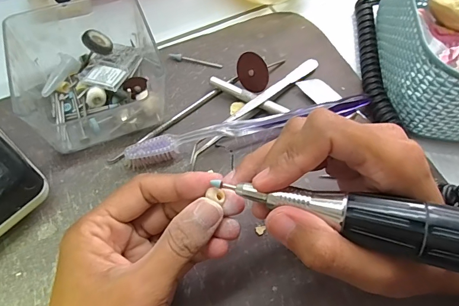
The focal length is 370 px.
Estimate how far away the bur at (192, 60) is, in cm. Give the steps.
Opposite edges: (168, 55), (221, 68)
Physical size parallel to the image plane ~ 4.9 cm
Size in the image = sqrt((221 - 168)**2 + (68 - 55)**2) = 55 px
Distance = focal length * physical size / size in the image = 370 * 4.9 / 55 = 33.0 cm
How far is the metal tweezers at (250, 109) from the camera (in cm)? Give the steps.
Opposite edges: (191, 158), (315, 59)
Physical size parallel to the image plane ~ 12.7 cm
Size in the image = sqrt((315 - 191)**2 + (158 - 59)**2) = 159 px
Distance = focal length * physical size / size in the image = 370 * 12.7 / 159 = 29.6 cm
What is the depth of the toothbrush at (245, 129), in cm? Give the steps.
Opposite edges: (123, 155), (367, 105)
Physical size parallel to the image plane ~ 18.9 cm
Size in the image = sqrt((367 - 123)**2 + (155 - 105)**2) = 249 px
Distance = focal length * physical size / size in the image = 370 * 18.9 / 249 = 28.1 cm
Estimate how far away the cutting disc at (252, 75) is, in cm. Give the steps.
Opposite edges: (252, 52), (252, 92)
Physical size parallel to the image plane ~ 3.4 cm
Size in the image = 92 - 52 = 40 px
Distance = focal length * physical size / size in the image = 370 * 3.4 / 40 = 31.4 cm
